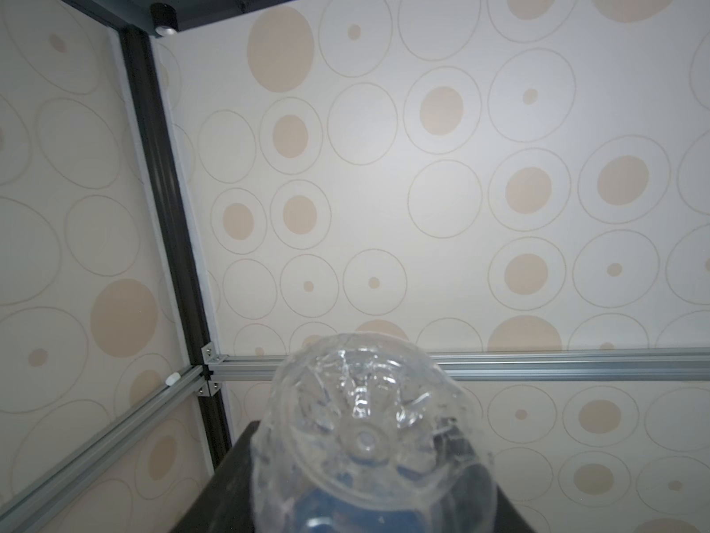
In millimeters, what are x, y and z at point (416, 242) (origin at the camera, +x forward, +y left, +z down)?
(452, -93, -33)

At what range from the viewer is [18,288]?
1.024 ft

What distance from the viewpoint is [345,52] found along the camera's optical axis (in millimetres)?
414

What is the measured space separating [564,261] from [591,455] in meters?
0.313

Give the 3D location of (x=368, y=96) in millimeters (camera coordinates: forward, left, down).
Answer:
(420, -19, -224)

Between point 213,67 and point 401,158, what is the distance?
31.6cm

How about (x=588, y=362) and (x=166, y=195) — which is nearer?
(x=588, y=362)

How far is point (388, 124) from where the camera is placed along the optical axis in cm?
42.3

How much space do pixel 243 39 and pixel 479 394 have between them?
2.080 ft

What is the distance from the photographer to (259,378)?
0.526 meters

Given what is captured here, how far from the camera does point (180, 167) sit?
0.494 m

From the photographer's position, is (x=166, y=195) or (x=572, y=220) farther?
(x=166, y=195)

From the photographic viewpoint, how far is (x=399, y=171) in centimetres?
43.4

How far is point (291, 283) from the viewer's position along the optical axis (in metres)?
0.505

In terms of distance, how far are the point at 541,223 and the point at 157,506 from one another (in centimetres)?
70.1

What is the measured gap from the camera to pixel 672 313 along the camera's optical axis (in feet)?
1.354

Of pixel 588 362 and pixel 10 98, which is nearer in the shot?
pixel 10 98
